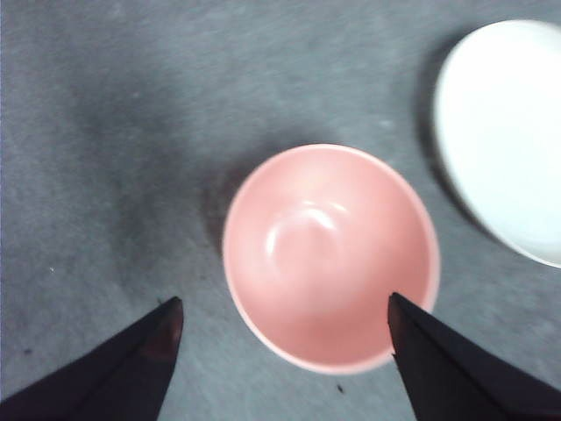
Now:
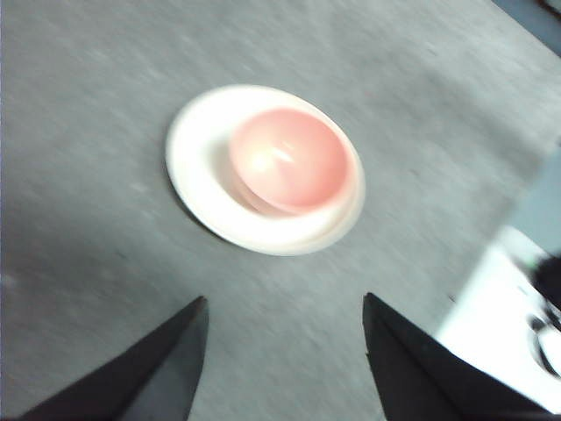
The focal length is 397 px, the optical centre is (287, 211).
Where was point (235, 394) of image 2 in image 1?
hidden
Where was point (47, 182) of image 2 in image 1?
[298, 91]
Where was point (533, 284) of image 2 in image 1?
out of view
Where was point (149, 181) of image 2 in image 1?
[400, 119]
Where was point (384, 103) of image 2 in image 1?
out of view
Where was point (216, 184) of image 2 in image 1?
[474, 145]
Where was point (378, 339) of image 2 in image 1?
on the gripper
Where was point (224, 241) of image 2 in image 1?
[467, 219]
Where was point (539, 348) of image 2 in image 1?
out of view
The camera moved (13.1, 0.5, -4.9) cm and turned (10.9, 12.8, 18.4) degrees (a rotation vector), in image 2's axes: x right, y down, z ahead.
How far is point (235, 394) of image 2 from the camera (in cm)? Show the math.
Match in image 1: hidden, so can't triangulate
Depth by eye: about 31.4 cm
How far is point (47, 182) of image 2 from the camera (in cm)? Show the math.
Match in image 1: (298, 91)
Lens distortion: small
Without the rotation = (298, 91) rotated by (-10.9, -12.8, -18.4) degrees = (184, 183)
Shift in x = 184 - 47 = 137 px
Pixels from centre = 184 - 287 = -103 px
Depth = (focal length * move right - pixels from centre * move ahead) / shift = (397 * 13.1 - (-103) * (-4.9)) / 137 = (5200.7 - 504.7) / 137 = 4696 / 137 = 34.3 cm
